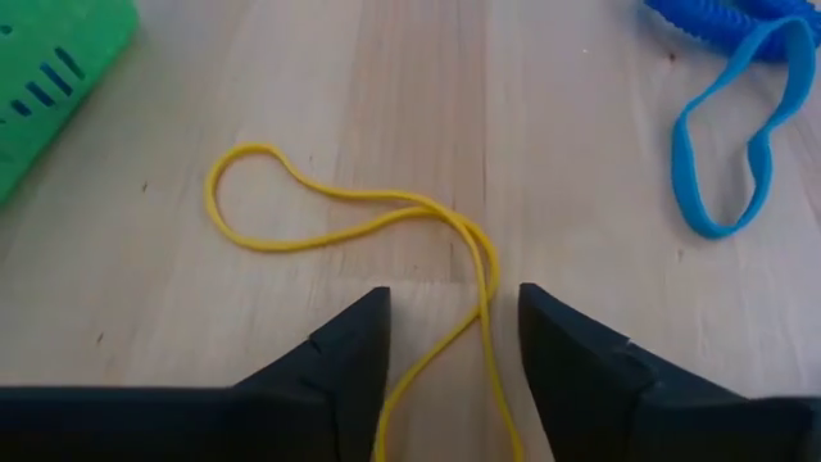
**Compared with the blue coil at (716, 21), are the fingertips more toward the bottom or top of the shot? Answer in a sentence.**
The fingertips are closer to the bottom edge than the blue coil at (716, 21).

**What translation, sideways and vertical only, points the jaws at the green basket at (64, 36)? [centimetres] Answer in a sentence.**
Pointing the fingers straight at the green basket calls for a shift of 11.9 centimeters to the left and 7.0 centimeters up.

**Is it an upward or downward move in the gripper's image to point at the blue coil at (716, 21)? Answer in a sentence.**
In this camera frame, the fingers aim at the blue coil at (716, 21) once they move up.

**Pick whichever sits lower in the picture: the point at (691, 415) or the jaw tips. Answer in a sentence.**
The point at (691, 415) is lower in the picture.

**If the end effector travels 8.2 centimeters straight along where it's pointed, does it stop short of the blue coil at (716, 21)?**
Nope.

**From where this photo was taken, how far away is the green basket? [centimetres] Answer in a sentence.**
The green basket sits 12.8 centimeters from the camera.

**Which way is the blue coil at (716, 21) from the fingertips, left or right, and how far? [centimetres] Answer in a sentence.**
The TCP must translate sideways to align with the blue coil at (716, 21), by 8.5 centimeters to the right.

